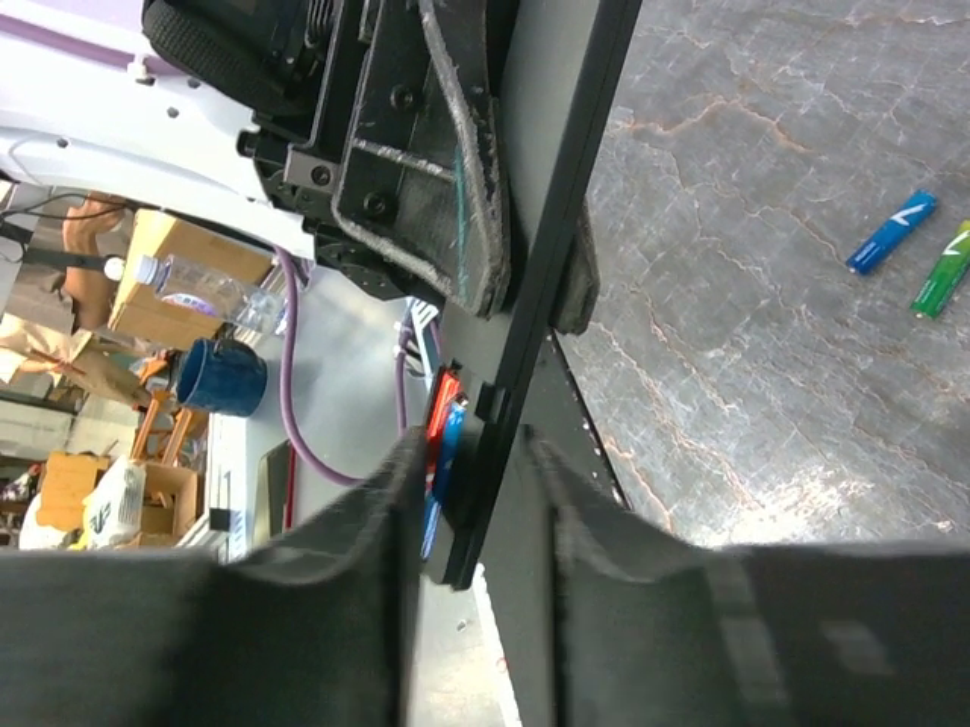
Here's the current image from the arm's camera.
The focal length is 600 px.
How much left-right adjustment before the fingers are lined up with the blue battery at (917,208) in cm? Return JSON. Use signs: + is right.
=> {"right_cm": 19.7}
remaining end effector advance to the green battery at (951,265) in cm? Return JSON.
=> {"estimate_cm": 10.4}
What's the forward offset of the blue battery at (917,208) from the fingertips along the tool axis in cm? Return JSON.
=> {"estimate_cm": 13.5}
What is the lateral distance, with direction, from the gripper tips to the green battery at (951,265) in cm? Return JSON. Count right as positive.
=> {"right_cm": 19.9}
